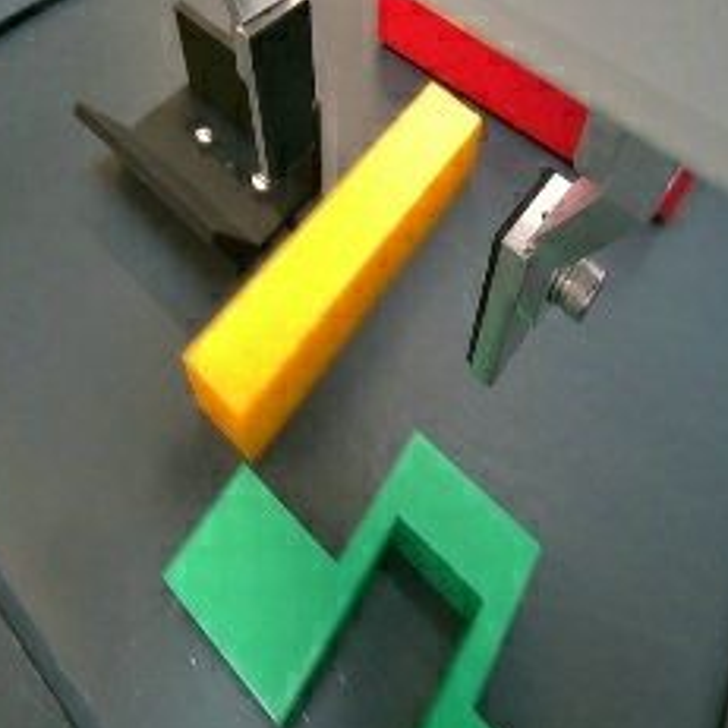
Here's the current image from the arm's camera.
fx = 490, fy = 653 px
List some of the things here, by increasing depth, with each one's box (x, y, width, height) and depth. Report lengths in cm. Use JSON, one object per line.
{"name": "yellow rectangular block", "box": [183, 85, 299, 375], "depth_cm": 22.1}
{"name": "black plastic bracket", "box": [76, 0, 245, 265], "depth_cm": 31.6}

